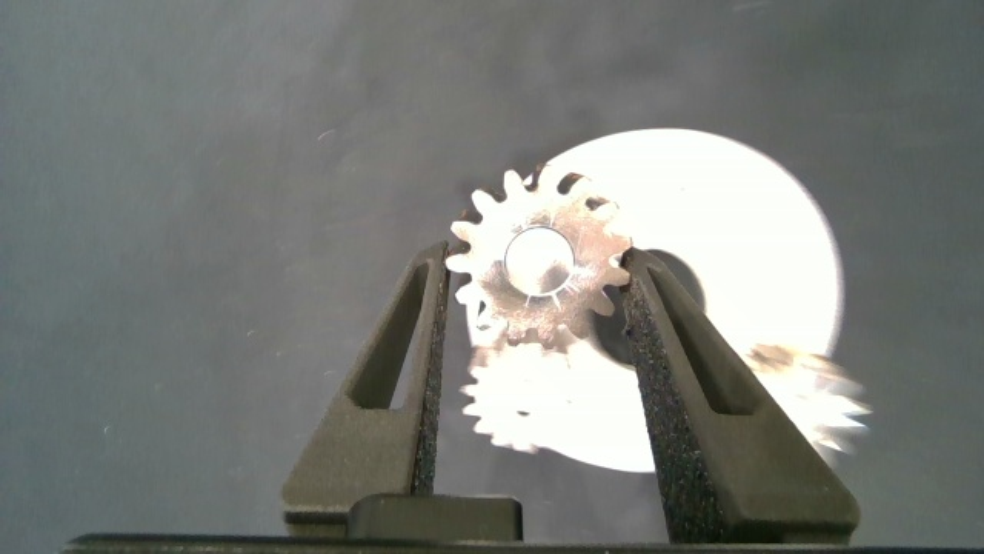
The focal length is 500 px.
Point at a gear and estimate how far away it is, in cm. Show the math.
Location: (541, 260)
Endpoints: (512, 172), (561, 326)
Size in pixels = sqrt((561 - 512)^2 + (326 - 172)^2) = 162 px
Actual size: about 3.7 cm
Distance = focal length * actual size / size in pixels = 500 * 3.7 / 162 = 11.4 cm
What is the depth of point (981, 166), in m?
0.19
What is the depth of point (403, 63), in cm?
19.0
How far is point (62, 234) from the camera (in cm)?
20.9
